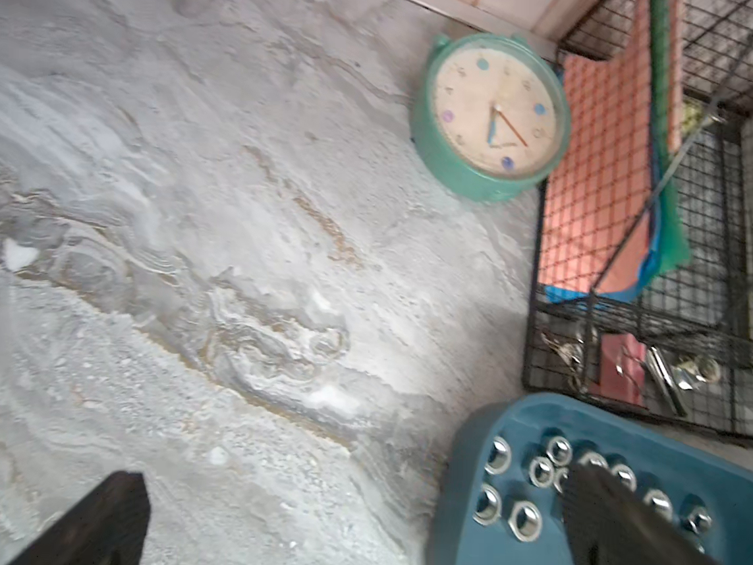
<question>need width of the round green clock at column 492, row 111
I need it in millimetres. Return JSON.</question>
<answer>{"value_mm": 123}</answer>
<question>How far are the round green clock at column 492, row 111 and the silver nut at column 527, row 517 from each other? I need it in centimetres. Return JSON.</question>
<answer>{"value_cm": 27.6}</answer>
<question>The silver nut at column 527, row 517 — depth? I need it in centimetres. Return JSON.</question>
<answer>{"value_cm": 30.4}</answer>
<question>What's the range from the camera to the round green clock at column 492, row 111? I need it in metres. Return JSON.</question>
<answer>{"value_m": 0.349}</answer>
